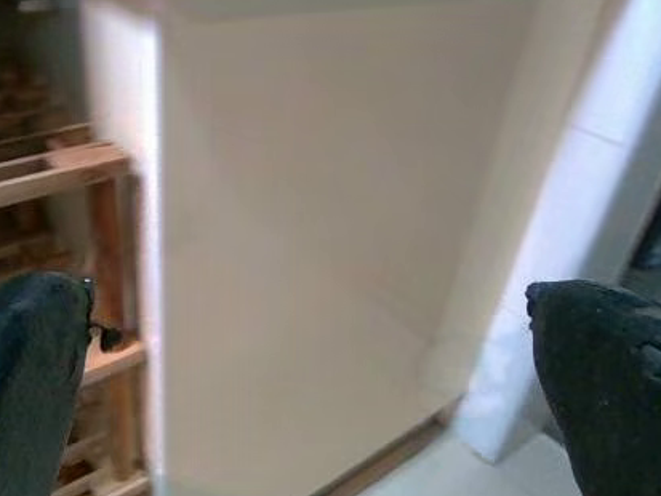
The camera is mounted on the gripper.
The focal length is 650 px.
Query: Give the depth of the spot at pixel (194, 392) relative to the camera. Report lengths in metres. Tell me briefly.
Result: The depth of the spot at pixel (194, 392) is 0.575 metres.
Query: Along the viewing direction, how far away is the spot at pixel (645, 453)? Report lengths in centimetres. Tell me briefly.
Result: The z-distance from the camera to the spot at pixel (645, 453) is 7.6 centimetres.
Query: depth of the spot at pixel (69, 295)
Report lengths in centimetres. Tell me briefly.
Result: The distance between the lens and the spot at pixel (69, 295) is 8.6 centimetres.
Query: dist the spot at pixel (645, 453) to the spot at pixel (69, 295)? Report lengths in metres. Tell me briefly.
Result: Going straight from the spot at pixel (645, 453) to the spot at pixel (69, 295) covers 0.073 metres.
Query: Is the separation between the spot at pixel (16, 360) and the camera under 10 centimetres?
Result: yes
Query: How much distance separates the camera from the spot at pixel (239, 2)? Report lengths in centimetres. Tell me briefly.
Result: The distance between the lens and the spot at pixel (239, 2) is 39.1 centimetres.
